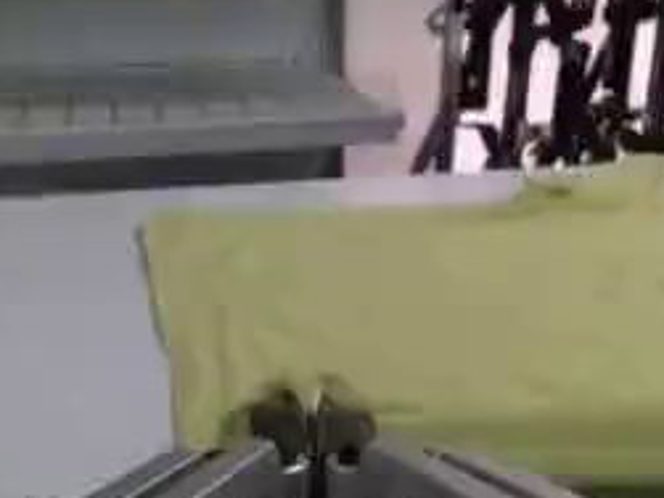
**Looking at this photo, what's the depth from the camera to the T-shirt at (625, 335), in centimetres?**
42.9

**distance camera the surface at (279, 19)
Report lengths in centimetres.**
140.6

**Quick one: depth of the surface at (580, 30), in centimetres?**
120.0

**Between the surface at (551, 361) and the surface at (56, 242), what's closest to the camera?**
surface at (551, 361)

